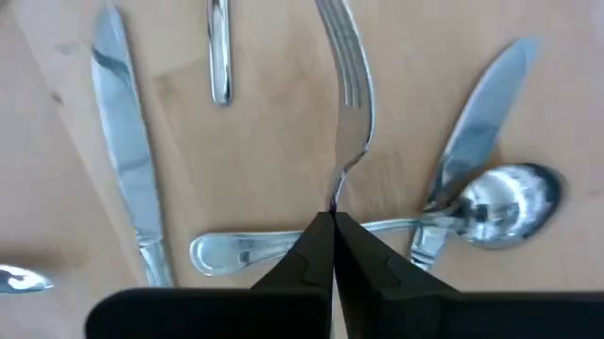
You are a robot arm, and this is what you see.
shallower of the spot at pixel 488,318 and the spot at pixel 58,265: spot at pixel 488,318
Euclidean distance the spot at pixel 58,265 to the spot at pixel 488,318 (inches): 7.5
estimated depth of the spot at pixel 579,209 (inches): 5.6
